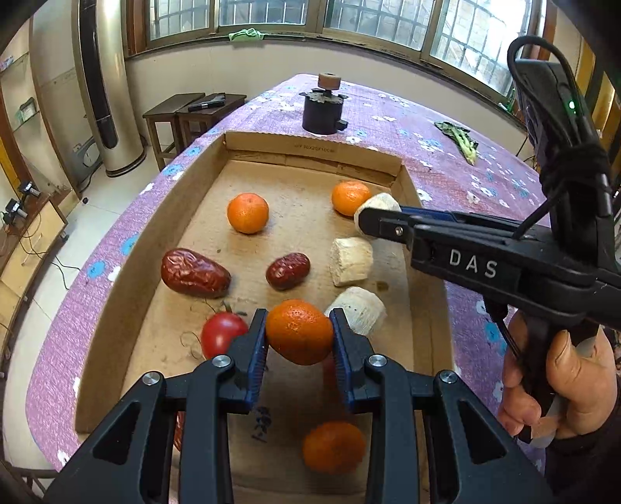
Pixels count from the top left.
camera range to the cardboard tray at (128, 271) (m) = 0.124
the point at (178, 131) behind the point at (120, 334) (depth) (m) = 1.001
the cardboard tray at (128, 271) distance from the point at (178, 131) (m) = 1.351
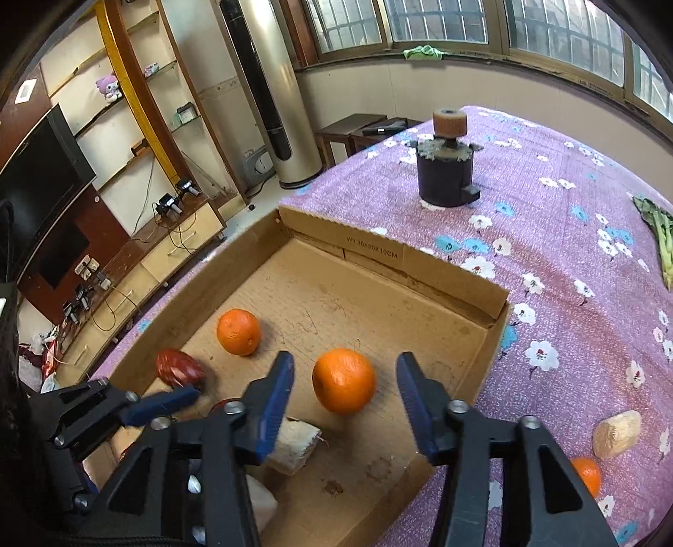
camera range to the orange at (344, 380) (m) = 0.116
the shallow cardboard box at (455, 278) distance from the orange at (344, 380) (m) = 0.087
